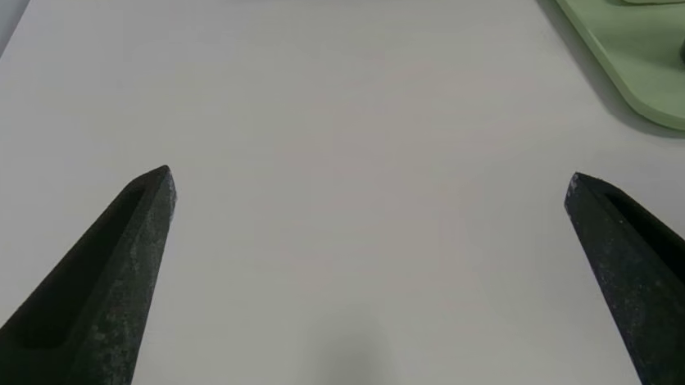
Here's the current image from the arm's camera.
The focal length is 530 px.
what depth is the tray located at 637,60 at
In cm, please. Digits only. 33.3
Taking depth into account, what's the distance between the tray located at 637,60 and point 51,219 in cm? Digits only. 36.7
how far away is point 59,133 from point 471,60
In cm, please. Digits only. 27.9
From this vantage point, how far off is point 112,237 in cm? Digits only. 9.4
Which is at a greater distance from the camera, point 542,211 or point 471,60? point 471,60
